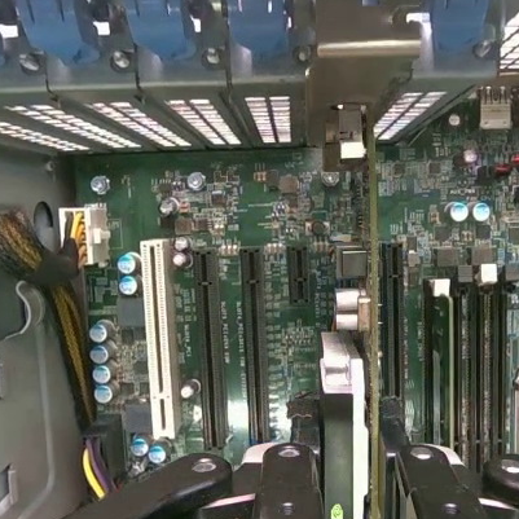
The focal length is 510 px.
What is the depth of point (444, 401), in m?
0.228
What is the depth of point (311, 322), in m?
0.230
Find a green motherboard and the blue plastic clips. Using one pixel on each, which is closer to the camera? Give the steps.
Green motherboard: pixel (510, 189), depth ~ 22.8 cm
Blue plastic clips: pixel (167, 16), depth ~ 10.0 cm
Comparison: 10.0 < 22.8
Answer: blue plastic clips
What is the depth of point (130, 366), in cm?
22.8
